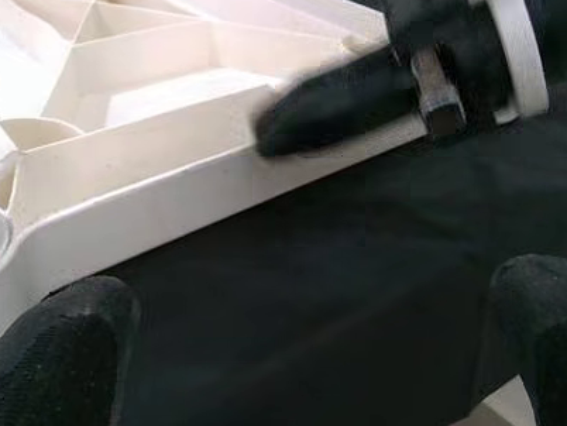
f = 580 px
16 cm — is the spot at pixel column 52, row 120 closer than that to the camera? no
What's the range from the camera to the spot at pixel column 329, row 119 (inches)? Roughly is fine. Somewhere near 9 in.
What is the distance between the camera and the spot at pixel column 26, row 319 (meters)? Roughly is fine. Somewhere near 0.08 m.
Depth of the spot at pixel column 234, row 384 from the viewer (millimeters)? About 218 mm from the camera.
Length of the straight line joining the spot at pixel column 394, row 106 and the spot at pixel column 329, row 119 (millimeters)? Just about 27 mm.
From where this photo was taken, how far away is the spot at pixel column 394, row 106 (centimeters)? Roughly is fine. Somewhere near 23 cm.
